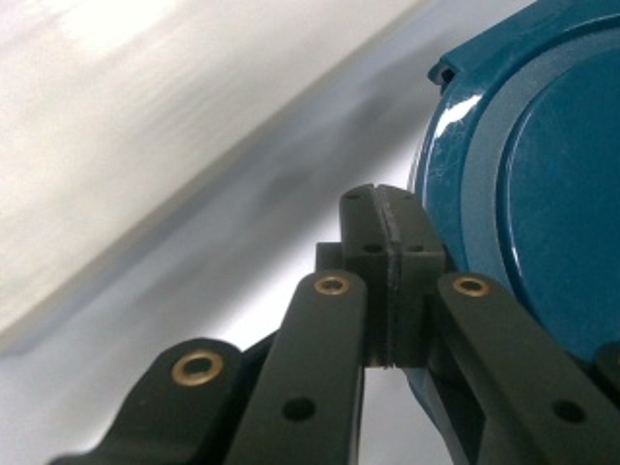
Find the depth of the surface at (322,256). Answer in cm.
Its depth is about 9.7 cm.
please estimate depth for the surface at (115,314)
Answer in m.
It's about 0.161 m away.
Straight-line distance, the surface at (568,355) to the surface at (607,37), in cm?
9.4 cm or so.
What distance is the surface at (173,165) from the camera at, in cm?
About 16.3 cm.
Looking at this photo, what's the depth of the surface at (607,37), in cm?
10.6 cm or so.
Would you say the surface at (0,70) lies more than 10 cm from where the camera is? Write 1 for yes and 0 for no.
1
